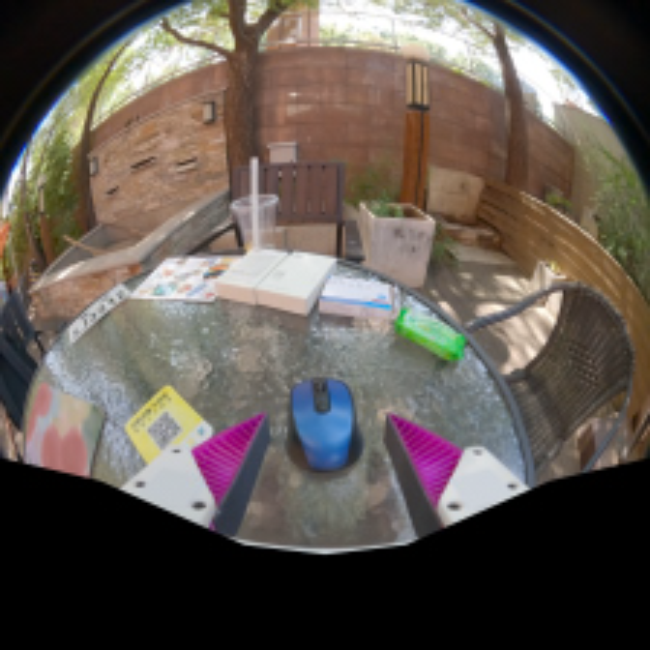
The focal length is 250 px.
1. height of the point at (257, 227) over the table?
0.064 m.
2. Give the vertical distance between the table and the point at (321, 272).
0.024 m.
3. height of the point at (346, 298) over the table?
0.017 m.
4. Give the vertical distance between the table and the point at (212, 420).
0.000 m.
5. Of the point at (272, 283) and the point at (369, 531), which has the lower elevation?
The point at (369, 531).
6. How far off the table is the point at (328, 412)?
0.035 m.
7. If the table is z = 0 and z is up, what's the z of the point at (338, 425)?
0.036 m.
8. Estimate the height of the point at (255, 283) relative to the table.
0.027 m.
